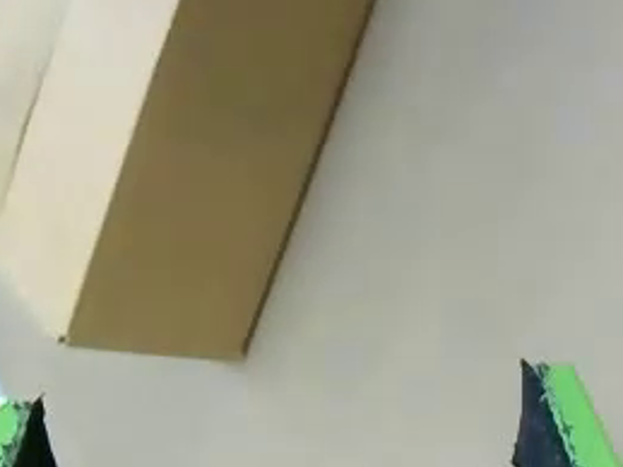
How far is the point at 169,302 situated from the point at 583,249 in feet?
0.610

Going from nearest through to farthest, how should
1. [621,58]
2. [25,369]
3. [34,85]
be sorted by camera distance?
[621,58] → [34,85] → [25,369]

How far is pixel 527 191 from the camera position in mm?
324

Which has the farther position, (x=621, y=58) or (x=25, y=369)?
(x=25, y=369)

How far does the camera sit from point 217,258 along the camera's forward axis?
1.312 ft

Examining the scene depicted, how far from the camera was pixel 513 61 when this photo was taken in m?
0.338

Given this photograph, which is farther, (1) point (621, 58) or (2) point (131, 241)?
(2) point (131, 241)

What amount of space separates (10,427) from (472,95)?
262 millimetres

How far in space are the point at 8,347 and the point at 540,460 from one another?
0.576 meters

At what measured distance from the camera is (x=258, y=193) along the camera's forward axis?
1.312ft

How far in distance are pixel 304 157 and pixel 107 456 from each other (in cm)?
23.6

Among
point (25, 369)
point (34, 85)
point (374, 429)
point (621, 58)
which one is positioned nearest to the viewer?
point (621, 58)

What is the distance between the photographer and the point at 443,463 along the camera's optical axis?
1.093 feet

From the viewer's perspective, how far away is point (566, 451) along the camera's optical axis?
118 mm

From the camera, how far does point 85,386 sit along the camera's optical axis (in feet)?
1.787

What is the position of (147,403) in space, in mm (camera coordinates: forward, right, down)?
(489, -93, 98)

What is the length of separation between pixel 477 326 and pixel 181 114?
14.8 cm

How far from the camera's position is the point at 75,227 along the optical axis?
0.368 meters

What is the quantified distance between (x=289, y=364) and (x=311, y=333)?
20 mm

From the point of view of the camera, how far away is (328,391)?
38.5 cm

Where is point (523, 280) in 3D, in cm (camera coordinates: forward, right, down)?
(32.1, 7.9, 1.8)

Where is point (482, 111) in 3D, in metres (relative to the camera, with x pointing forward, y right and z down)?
(0.347, 0.069, -0.049)

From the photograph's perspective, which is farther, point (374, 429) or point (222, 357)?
point (222, 357)
